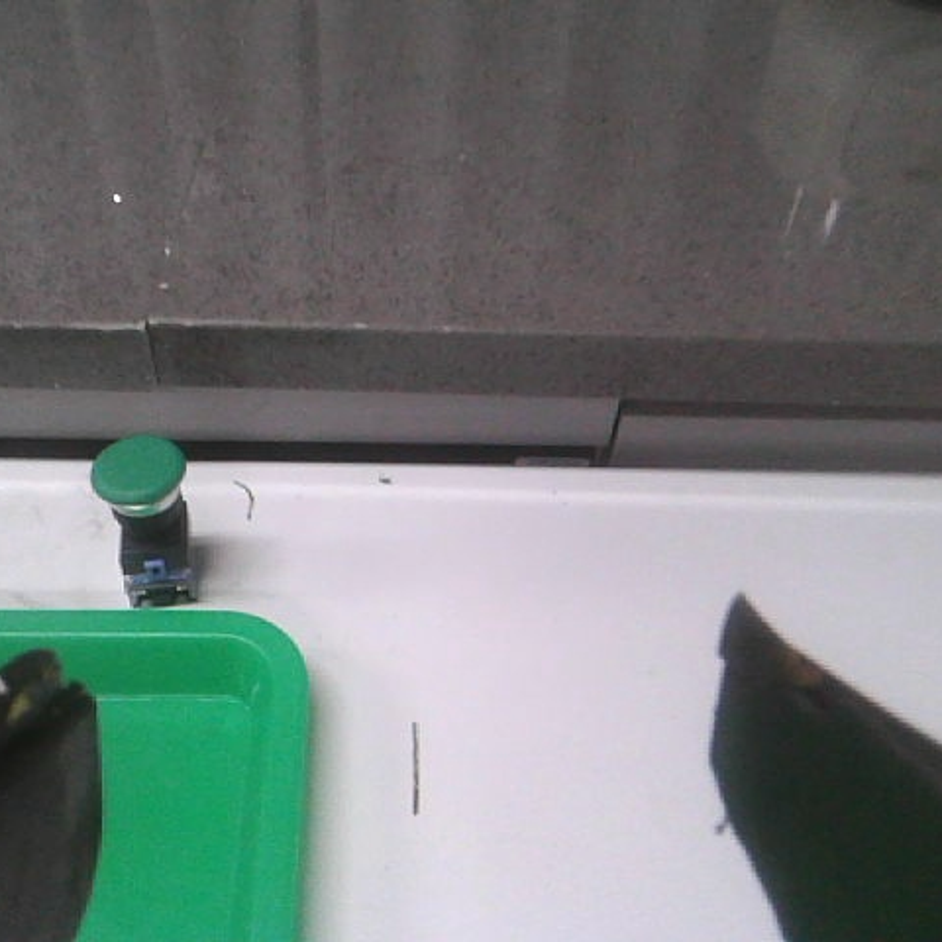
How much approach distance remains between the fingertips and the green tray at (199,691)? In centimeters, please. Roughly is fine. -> 24 centimeters
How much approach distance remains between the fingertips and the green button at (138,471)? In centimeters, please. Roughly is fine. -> 27 centimeters
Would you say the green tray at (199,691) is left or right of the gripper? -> left
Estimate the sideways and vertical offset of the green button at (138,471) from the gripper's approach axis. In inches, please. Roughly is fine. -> left 4 inches / down 3 inches
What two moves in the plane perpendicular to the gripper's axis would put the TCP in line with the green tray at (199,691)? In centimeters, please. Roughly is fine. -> left 8 centimeters / down 16 centimeters
